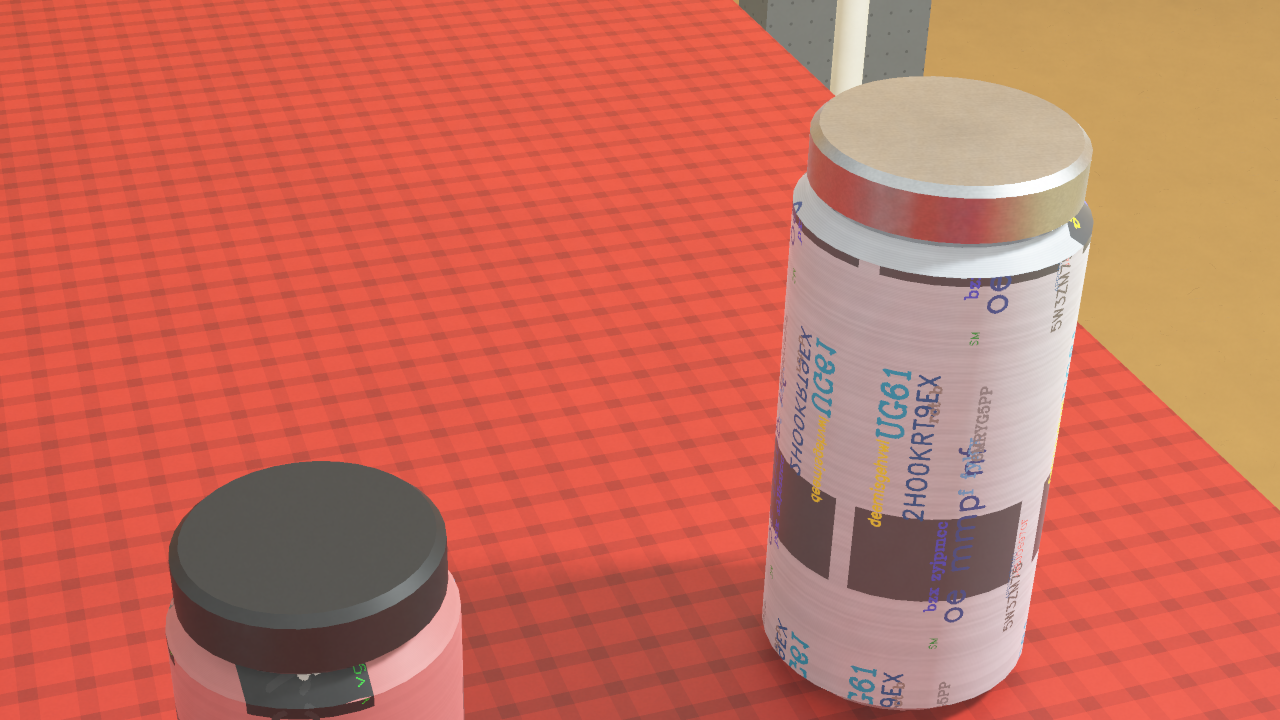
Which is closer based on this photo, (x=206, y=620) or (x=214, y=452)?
(x=206, y=620)

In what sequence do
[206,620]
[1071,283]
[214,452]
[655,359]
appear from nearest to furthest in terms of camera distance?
[206,620] < [1071,283] < [214,452] < [655,359]

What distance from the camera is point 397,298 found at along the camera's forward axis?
66.2 cm

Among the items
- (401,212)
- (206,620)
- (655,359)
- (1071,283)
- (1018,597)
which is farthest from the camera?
(401,212)

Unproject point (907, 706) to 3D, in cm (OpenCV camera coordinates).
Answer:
(6.8, 8.7, 47.7)

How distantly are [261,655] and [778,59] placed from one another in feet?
1.788

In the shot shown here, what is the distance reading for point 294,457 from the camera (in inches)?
22.70

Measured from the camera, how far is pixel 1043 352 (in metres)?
0.432

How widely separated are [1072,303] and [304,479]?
0.178 m

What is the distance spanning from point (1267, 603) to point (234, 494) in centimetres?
29.4

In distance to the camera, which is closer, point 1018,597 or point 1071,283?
point 1071,283

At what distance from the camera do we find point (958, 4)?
8.620 feet

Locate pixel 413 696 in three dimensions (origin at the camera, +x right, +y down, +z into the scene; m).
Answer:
(-0.046, 0.068, 0.381)

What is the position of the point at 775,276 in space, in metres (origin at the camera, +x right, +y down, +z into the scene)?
(0.049, -0.030, 0.682)

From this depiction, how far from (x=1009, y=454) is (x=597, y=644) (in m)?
0.128

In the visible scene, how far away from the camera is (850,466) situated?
1.464ft

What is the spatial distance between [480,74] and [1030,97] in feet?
1.389

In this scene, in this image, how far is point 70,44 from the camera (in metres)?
0.851

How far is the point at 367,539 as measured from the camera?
1.258ft

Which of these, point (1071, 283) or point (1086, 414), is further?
point (1086, 414)

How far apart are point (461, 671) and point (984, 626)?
0.461 ft

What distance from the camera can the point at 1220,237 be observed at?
2.042 m

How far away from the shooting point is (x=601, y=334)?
64.4 cm
